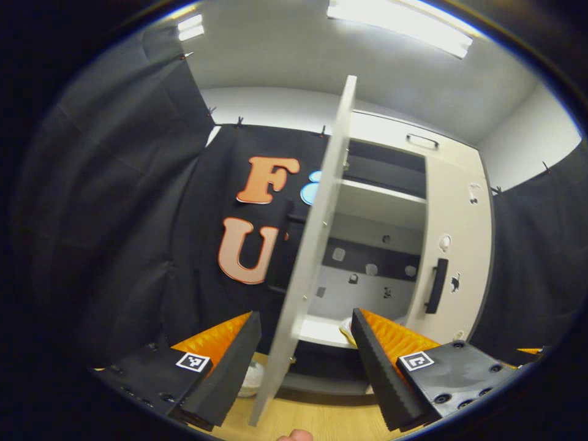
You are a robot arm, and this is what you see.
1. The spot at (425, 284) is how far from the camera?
approximately 352 mm
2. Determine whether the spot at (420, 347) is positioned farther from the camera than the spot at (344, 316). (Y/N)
N
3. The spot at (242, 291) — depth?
approximately 834 mm
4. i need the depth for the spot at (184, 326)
approximately 763 mm
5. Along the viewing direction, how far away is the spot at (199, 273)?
approximately 888 mm
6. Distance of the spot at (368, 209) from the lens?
approximately 601 mm
